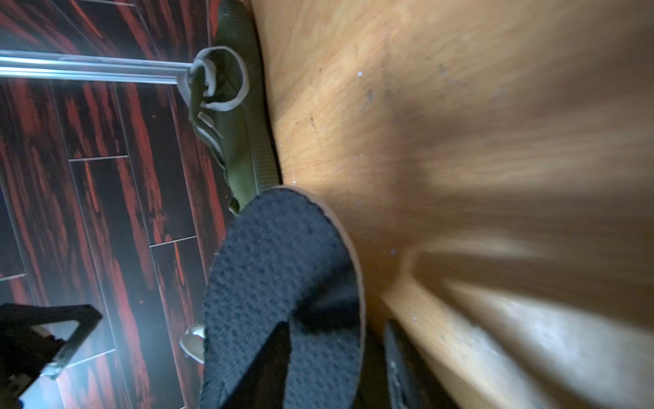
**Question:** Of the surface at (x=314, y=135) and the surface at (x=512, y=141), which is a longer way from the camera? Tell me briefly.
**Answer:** My answer is the surface at (x=314, y=135).

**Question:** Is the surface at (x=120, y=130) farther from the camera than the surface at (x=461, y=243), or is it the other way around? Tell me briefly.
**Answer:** The surface at (x=120, y=130) is the farther one.

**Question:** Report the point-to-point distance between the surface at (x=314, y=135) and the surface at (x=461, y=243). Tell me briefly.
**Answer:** My estimate is 5.1 inches.

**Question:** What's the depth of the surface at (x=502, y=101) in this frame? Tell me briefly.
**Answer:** Close to 2.5 inches.

